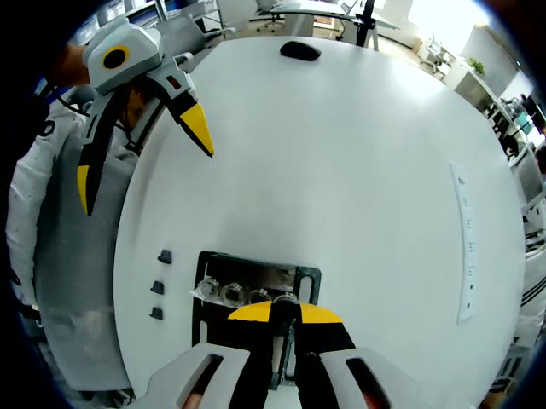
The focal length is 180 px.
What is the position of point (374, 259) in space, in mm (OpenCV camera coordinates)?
(109, 50, 190)

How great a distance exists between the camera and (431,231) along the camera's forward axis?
0.196 m

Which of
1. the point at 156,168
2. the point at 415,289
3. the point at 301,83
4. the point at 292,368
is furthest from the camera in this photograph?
the point at 301,83

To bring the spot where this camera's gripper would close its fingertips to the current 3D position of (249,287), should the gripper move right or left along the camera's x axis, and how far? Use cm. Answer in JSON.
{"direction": "left", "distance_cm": 3.1}

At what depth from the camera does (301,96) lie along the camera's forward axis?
10.06 inches

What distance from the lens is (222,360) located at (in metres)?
0.052

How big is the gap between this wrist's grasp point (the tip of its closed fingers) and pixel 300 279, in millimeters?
61

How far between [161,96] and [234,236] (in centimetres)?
16.6

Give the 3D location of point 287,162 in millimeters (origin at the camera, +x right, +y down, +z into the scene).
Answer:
(7, -70, 222)

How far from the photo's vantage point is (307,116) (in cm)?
24.3

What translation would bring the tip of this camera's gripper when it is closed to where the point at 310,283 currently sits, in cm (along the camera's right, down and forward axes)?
(2.8, 0.9, 5.9)

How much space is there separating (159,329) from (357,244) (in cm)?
28.1

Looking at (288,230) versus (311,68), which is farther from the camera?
(311,68)

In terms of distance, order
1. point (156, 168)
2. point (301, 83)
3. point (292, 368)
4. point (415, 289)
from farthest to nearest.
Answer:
1. point (301, 83)
2. point (156, 168)
3. point (415, 289)
4. point (292, 368)

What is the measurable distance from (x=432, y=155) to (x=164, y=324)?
500 mm

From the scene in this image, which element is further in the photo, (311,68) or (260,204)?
(311,68)

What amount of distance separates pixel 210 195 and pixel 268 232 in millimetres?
87

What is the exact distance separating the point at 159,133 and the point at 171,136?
39 millimetres

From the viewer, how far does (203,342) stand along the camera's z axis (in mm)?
165

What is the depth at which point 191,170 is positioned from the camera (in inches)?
8.75

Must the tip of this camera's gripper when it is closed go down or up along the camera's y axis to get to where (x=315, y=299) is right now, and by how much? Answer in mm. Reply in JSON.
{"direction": "down", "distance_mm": 27}

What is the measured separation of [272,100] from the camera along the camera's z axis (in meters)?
0.253

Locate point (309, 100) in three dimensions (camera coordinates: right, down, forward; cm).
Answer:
(4.6, -19.5, 25.3)

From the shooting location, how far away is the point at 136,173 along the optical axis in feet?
0.744

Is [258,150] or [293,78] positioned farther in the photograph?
[293,78]

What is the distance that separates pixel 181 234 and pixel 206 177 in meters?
0.081

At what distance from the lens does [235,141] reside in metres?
0.232
